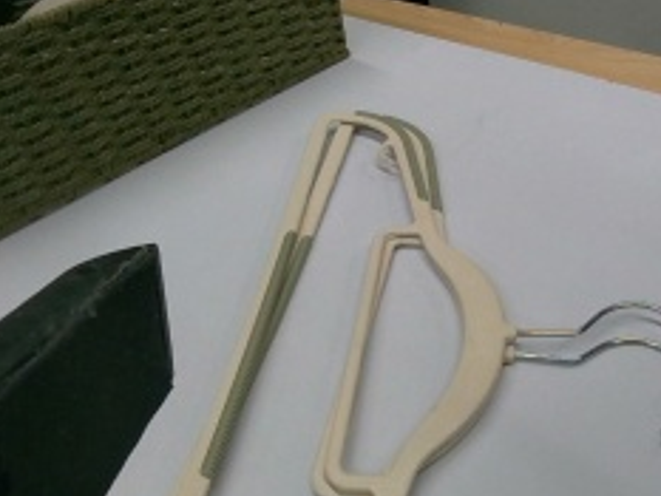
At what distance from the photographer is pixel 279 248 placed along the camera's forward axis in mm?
360

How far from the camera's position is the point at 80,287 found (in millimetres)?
77

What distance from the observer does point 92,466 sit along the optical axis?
75mm

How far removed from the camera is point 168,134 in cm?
47.0

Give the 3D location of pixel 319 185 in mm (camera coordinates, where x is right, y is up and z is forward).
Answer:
(-6, 41, 404)

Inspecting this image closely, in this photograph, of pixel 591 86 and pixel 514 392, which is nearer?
pixel 514 392

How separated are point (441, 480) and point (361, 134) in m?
0.272

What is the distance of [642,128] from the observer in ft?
1.258

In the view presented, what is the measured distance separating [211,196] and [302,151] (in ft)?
0.236

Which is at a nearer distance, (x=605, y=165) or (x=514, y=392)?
(x=514, y=392)

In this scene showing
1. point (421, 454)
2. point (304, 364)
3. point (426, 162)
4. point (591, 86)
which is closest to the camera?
point (421, 454)

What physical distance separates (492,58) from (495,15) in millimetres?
1352

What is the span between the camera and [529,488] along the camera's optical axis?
22.7 cm

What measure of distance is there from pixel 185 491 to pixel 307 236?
0.157 metres

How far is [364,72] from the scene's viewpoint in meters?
0.524

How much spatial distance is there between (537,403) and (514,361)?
0.078ft

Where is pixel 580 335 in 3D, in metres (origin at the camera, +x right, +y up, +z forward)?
(0.115, -0.041, 0.274)

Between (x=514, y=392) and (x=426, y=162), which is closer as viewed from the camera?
(x=514, y=392)

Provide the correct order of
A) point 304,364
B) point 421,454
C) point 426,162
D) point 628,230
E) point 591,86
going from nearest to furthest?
point 421,454 < point 304,364 < point 628,230 < point 426,162 < point 591,86

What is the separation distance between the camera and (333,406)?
274 millimetres

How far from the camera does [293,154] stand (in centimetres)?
44.3

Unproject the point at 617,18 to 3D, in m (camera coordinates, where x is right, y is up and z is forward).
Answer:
(0.712, 0.573, 1.442)

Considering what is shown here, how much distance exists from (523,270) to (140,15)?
30.5 cm
